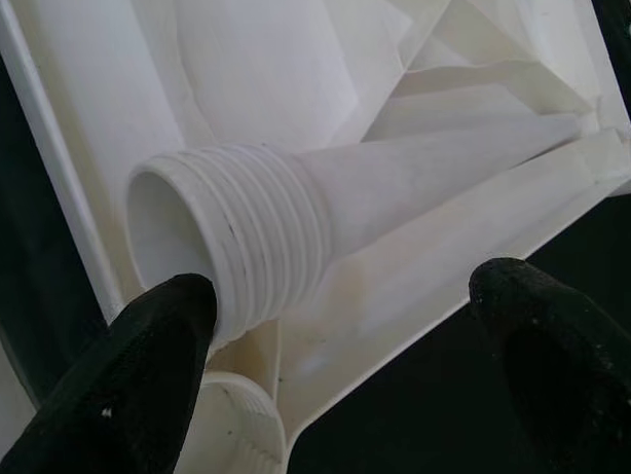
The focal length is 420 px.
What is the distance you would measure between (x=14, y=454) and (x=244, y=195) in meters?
0.06

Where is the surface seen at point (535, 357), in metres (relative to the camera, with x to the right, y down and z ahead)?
(0.039, 0.021, 0.073)

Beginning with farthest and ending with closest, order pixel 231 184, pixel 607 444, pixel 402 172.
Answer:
1. pixel 402 172
2. pixel 231 184
3. pixel 607 444

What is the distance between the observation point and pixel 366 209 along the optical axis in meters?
0.12

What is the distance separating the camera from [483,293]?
93 millimetres

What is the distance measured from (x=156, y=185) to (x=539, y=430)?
0.09 metres

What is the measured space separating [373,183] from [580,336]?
74mm

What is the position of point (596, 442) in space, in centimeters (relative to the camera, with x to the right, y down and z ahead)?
(4.1, 3.0, 6.1)

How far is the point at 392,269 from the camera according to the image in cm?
18.4

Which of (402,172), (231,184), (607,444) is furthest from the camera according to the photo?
(402,172)

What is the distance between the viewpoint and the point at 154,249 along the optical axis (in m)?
0.10

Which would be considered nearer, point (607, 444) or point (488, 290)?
point (607, 444)

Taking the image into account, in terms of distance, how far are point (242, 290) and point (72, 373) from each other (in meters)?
0.04

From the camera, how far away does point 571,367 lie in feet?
0.21

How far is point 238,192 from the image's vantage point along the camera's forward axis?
90mm

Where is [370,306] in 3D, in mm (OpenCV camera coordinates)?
(24, 30, 177)

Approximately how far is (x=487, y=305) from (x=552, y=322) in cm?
2.3

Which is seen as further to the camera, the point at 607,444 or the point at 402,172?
the point at 402,172

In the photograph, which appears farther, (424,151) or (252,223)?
(424,151)

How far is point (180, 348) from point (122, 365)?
0.053ft

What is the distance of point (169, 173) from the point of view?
0.08 m

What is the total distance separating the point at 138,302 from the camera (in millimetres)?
77

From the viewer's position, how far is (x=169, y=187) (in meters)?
0.09
